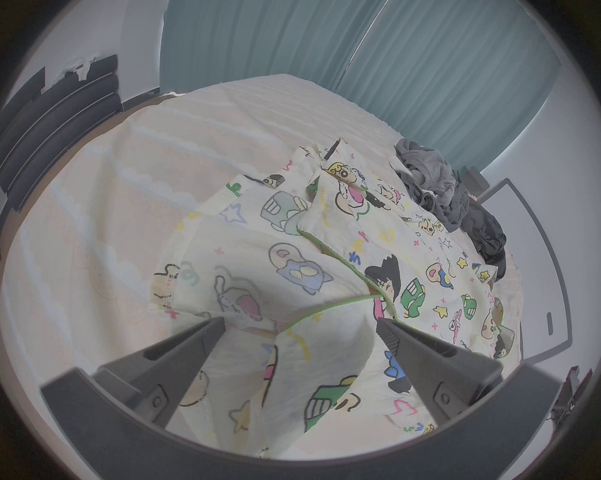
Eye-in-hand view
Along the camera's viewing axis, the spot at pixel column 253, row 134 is 212 mm out.
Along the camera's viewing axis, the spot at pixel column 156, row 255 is 92 mm out.
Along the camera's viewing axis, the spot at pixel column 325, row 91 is 709 mm out.
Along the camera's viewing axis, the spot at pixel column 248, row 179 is 154 mm out.
